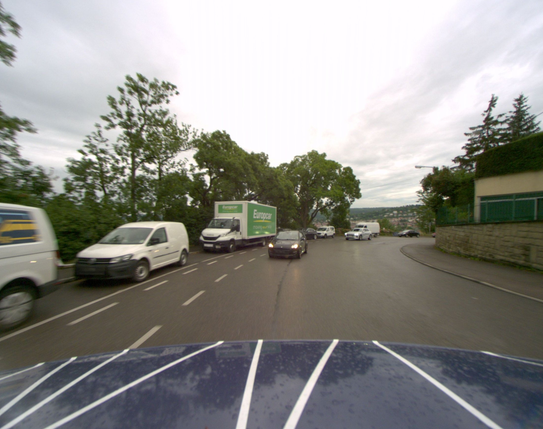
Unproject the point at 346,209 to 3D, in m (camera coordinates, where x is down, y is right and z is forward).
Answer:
(-0.70, 12.24, 37.87)

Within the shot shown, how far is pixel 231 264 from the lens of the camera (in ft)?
32.5

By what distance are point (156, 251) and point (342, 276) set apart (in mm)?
6704

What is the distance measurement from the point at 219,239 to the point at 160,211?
14.3 feet

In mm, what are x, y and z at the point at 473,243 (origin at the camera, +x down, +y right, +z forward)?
(1483, 10020, 11581)

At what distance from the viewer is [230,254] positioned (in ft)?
43.6

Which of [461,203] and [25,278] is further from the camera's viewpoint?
[461,203]

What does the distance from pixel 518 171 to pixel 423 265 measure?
6.39m

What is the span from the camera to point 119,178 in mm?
14429

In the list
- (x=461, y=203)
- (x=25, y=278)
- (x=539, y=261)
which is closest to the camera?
(x=25, y=278)

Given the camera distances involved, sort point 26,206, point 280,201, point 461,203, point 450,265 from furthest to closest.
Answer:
point 280,201, point 461,203, point 450,265, point 26,206

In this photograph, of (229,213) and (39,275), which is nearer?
(39,275)

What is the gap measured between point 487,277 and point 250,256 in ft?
34.0

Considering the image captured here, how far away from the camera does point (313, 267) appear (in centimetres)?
1030

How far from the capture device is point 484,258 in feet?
34.8

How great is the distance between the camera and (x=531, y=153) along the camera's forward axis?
1126cm

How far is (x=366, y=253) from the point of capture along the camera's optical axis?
18.3m

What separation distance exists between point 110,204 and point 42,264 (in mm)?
9116

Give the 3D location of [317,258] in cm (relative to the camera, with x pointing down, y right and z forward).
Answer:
(269, 273, 1345)

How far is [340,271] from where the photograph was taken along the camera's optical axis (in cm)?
970

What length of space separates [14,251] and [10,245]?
112 mm

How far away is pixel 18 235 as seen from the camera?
3397 mm
